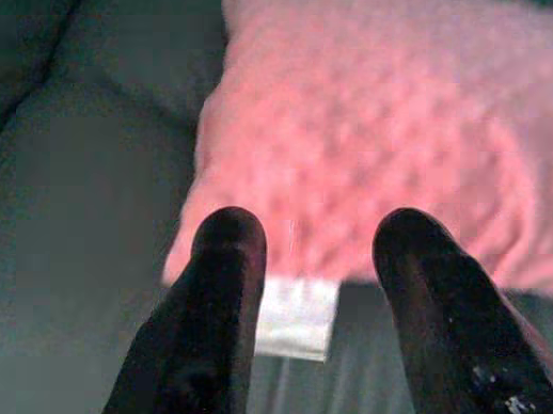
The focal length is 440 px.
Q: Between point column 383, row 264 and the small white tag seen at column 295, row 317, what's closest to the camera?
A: Point column 383, row 264
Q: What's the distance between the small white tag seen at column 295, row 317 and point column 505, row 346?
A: About 7.5 inches
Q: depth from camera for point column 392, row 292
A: About 3.7 inches
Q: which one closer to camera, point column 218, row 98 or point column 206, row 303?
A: Point column 206, row 303
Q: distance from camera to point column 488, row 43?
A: About 9.8 inches
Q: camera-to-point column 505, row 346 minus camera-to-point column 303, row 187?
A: About -6.5 inches
